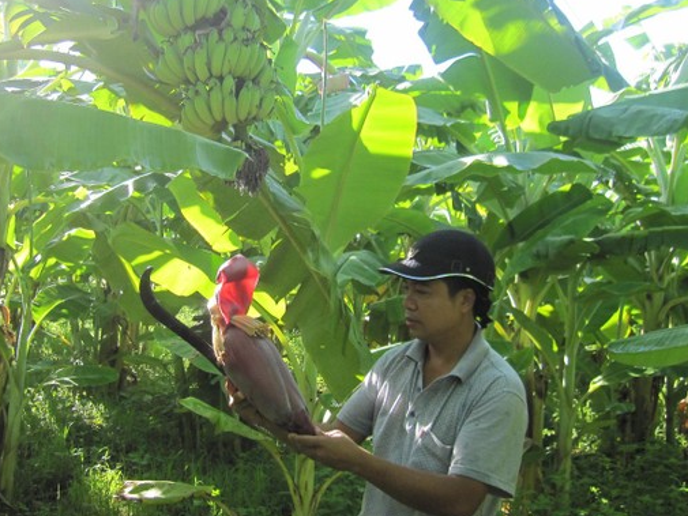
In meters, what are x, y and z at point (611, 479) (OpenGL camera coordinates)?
(1.41, -1.18, -4.46)

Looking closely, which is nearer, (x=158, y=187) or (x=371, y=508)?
(x=371, y=508)

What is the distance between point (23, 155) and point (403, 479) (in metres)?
1.01

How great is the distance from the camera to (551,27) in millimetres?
2990

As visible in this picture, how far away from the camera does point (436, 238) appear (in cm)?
188

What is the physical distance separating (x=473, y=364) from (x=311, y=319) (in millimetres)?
939

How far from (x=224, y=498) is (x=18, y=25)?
101 inches

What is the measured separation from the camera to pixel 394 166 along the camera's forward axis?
2583 millimetres

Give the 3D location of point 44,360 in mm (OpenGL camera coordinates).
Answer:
(-2596, -886, -6988)

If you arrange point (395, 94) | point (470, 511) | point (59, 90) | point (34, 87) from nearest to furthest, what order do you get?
point (470, 511) < point (395, 94) < point (34, 87) < point (59, 90)

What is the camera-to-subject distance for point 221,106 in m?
2.08

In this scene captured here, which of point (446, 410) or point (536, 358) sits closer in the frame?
point (446, 410)

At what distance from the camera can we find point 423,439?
6.02 feet

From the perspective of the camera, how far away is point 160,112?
2454 millimetres

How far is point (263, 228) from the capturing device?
8.26ft

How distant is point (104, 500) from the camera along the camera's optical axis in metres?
3.97

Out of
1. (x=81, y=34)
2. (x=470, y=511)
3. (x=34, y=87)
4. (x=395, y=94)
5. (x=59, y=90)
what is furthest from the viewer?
(x=59, y=90)

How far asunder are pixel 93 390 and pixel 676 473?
4100 mm

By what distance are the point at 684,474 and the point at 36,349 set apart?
5548mm

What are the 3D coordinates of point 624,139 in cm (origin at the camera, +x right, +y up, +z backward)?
(115, 49, -347)

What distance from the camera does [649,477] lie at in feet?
14.9

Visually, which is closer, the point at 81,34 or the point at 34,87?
the point at 81,34

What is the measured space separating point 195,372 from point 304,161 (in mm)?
2927
